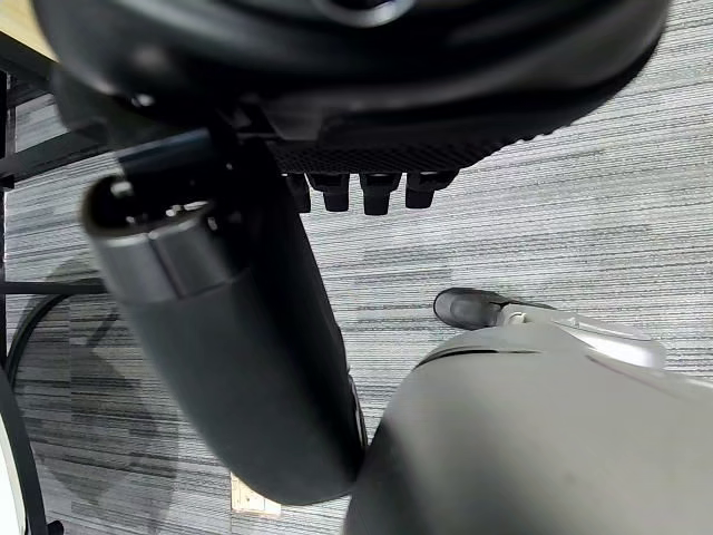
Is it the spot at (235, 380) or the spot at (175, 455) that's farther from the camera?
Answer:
spot at (175, 455)
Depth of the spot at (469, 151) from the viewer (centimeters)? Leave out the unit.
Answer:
7.8
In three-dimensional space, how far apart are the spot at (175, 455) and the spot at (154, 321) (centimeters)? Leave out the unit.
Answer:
86.2
